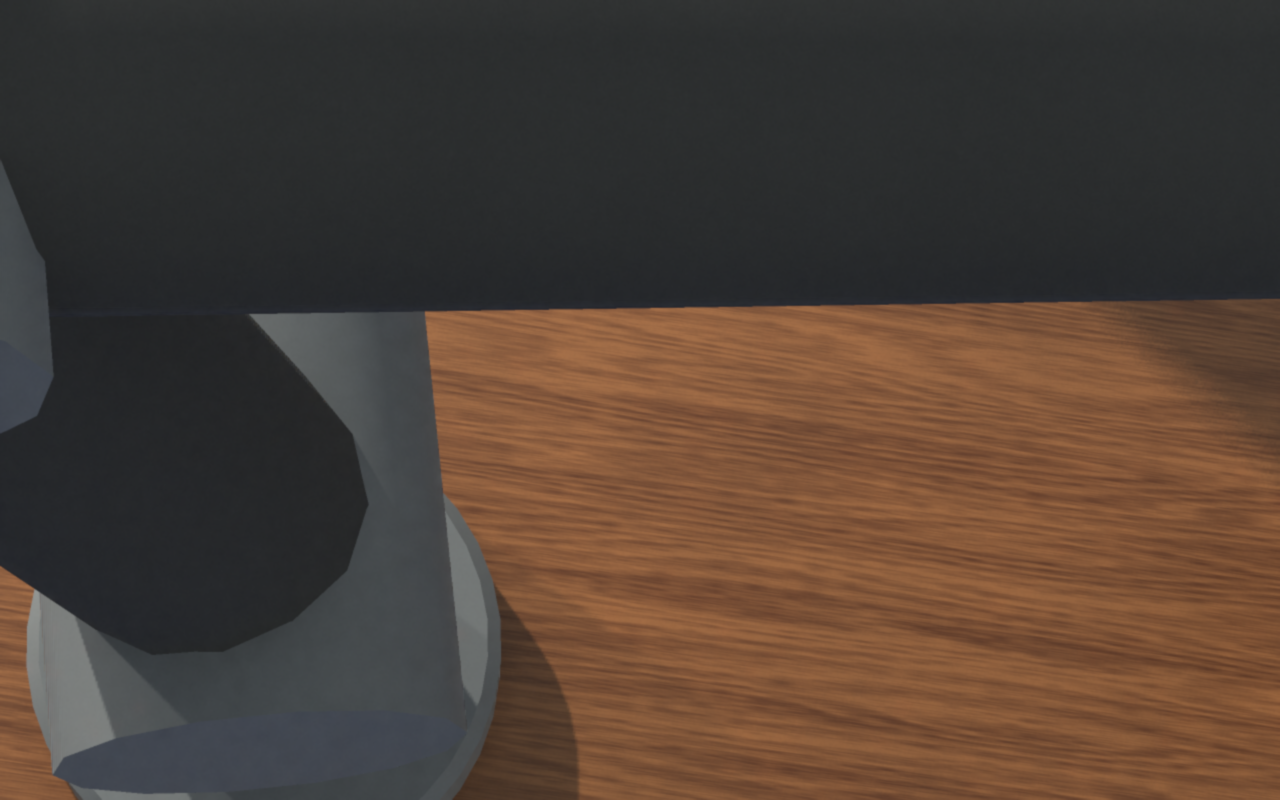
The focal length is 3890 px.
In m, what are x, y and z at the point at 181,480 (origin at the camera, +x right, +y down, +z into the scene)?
(-0.100, 0.018, 0.847)

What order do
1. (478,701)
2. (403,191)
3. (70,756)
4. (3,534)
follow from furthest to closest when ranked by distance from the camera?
1. (478,701)
2. (70,756)
3. (3,534)
4. (403,191)

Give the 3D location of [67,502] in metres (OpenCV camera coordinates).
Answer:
(-0.120, 0.021, 0.815)

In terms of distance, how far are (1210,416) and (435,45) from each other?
23.83 inches

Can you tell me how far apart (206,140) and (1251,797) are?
2.046ft

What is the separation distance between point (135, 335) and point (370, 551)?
21.1 cm

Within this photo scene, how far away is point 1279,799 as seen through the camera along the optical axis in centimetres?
119.7

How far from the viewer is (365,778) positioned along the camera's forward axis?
1149mm

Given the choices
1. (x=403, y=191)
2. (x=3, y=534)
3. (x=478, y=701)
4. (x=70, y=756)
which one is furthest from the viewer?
(x=478, y=701)

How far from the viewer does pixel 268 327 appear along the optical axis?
3.250 feet

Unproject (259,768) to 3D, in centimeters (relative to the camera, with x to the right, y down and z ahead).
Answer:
(-10.1, 9.8, 103.5)

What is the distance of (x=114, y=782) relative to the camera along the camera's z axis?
40.59 inches

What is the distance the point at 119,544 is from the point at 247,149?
0.217 m

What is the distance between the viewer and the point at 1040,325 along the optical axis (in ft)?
4.046

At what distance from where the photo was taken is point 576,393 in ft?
4.002

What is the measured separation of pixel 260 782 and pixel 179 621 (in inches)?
5.42

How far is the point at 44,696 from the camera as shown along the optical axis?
1151 millimetres

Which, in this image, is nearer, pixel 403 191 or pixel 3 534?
pixel 403 191

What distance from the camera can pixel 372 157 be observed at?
2.183 feet

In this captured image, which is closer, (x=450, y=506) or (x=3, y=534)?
(x=3, y=534)

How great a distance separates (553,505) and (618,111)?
0.538 meters

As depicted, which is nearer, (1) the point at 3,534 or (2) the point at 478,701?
(1) the point at 3,534

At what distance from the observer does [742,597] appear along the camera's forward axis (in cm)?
120.5
